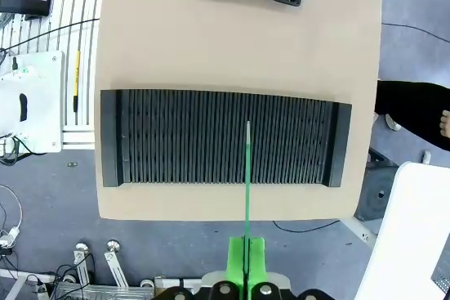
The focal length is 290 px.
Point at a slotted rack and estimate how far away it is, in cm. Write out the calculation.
Position in the image: (225, 140)
Edges: (226, 92), (226, 183)
Span in pixels = 183 - 92 = 91 px
True span ≈ 17.6 cm
Depth = focal length · true span / span in pixels = 290 · 17.6 / 91 = 56.1 cm
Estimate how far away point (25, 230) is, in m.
1.40
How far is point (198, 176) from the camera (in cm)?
56.3
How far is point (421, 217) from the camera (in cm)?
75.9
